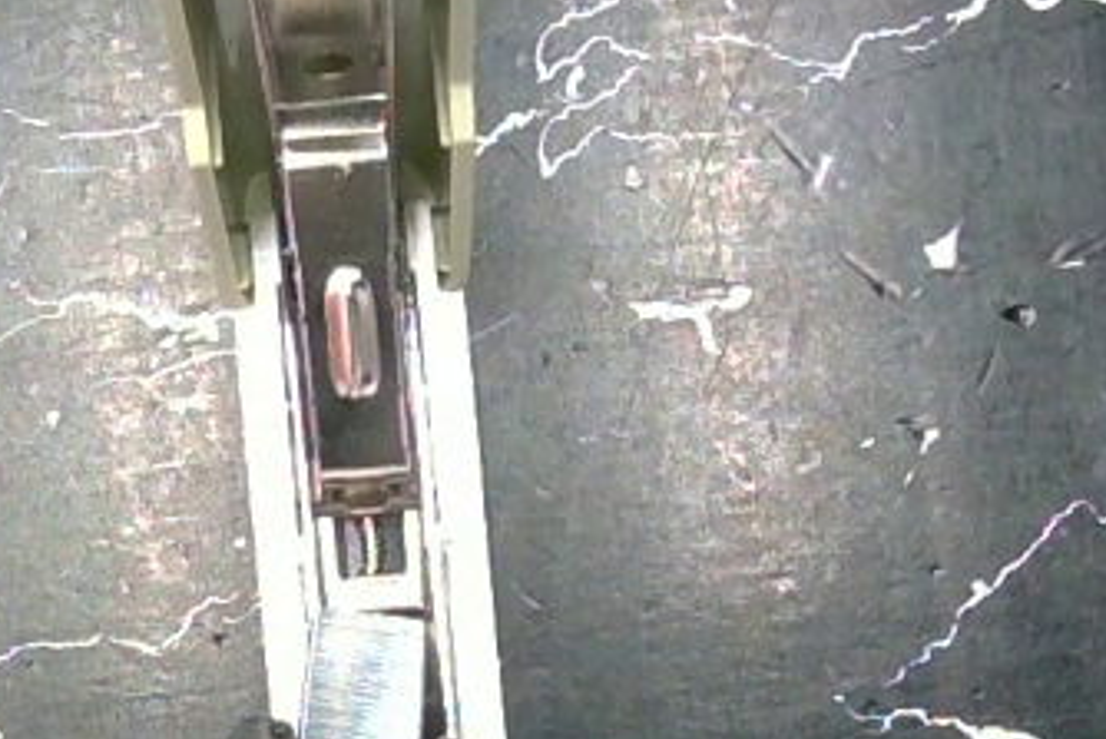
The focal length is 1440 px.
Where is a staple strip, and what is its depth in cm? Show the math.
Location: (365, 700)
Edges: (307, 694), (421, 711)
Size in pixels = sqrt((421 - 307)^2 + (711 - 694)^2) = 115 px
Real size: about 1.2 cm
Distance = focal length * real size / size in pixels = 1440 * 1.2 / 115 = 15.0 cm
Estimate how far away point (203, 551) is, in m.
0.193
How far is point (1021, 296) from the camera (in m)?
0.193
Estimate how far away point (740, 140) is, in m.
0.193
